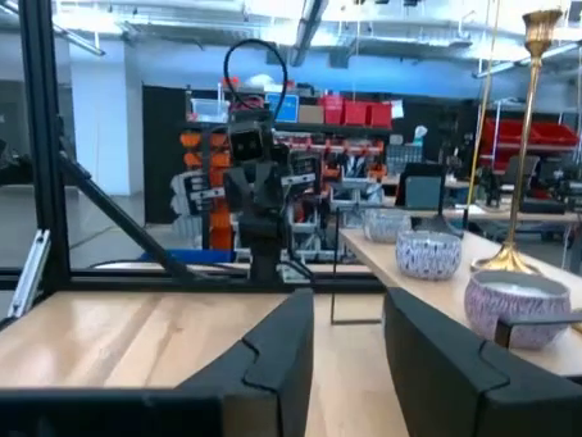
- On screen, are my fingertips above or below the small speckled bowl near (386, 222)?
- Below
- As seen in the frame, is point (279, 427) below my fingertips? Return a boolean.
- True
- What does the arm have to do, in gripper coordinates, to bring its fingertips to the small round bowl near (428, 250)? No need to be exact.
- Right by 0.10 m, down by 0.09 m, forward by 0.25 m
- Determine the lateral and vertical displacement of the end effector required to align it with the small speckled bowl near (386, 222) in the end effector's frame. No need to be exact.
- Right by 0.09 m, down by 0.11 m
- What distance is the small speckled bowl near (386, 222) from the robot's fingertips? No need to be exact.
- 0.42 m
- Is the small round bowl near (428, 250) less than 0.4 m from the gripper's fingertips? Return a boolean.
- True
